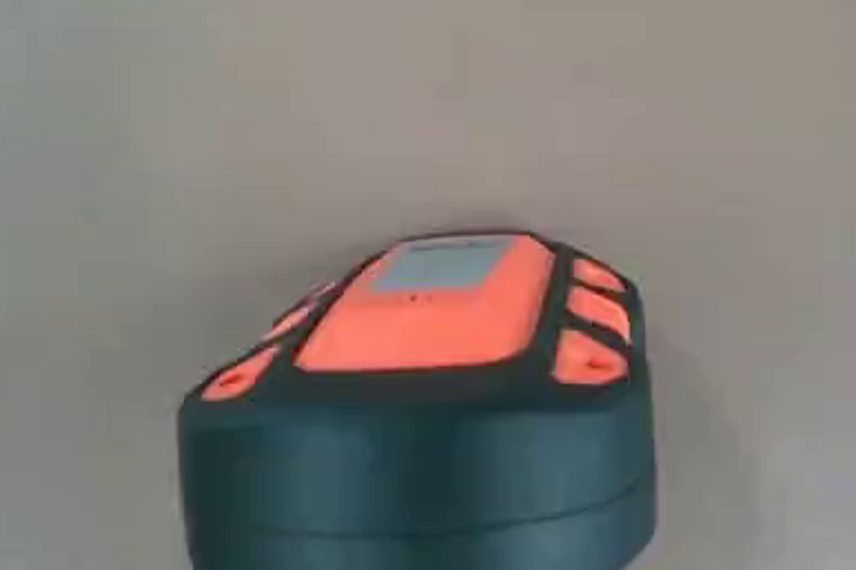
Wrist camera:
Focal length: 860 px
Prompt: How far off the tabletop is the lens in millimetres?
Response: 188

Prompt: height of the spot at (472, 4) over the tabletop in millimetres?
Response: 0

